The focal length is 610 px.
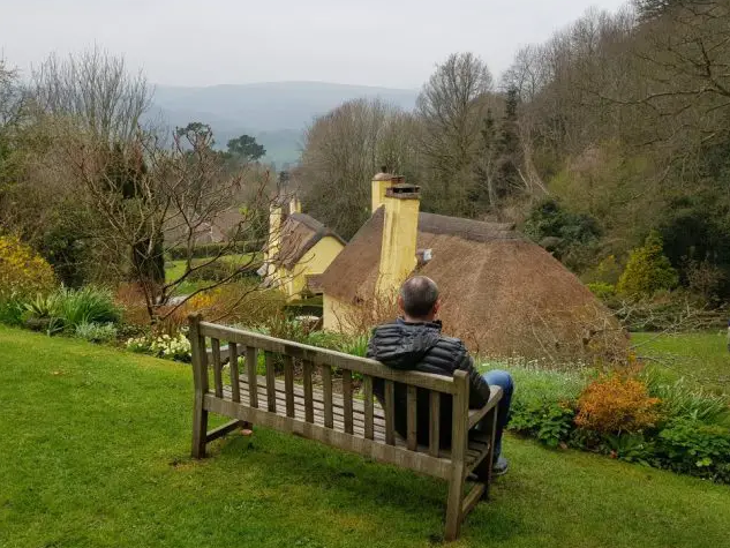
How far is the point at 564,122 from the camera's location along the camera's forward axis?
41165mm

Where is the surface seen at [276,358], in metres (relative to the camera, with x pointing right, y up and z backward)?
(-1.15, -1.09, -7.86)

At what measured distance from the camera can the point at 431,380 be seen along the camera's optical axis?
341 cm

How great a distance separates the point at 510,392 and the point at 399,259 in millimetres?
10518

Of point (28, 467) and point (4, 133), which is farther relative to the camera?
point (4, 133)

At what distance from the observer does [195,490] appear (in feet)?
13.5

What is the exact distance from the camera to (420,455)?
11.8ft

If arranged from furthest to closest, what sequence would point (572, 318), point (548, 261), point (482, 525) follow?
point (548, 261), point (572, 318), point (482, 525)

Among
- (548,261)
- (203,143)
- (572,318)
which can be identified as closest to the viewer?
(203,143)

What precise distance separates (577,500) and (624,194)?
2683 centimetres

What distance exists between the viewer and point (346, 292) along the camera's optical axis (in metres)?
20.3

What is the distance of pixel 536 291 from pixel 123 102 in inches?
1219

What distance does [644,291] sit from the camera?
81.2 feet

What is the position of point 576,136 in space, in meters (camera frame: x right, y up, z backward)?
(13.92, 9.05, -40.16)

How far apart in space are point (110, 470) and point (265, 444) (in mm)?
1175

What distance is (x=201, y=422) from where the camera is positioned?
180 inches

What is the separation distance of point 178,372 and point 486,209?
33007 millimetres

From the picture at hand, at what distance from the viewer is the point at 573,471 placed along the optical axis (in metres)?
5.14

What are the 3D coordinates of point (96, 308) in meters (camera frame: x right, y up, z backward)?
(-4.20, -0.54, -9.45)

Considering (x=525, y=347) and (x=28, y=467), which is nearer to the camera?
(x=28, y=467)

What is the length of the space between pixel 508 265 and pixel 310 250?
15.0 m

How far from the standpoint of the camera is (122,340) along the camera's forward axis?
901 cm
